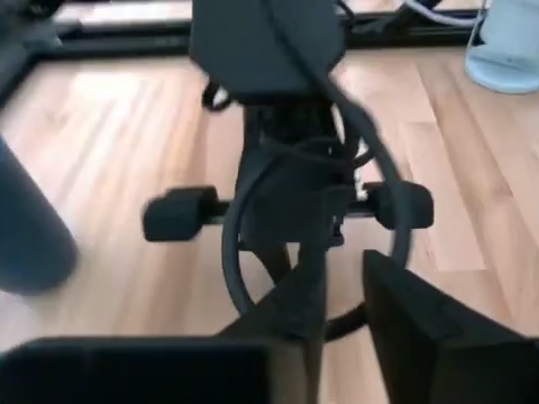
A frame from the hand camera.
Query: I need to know whether the dark blue cup is less than 4 inches from the hand's fingertips.
(a) No (b) Yes
Result: (a)
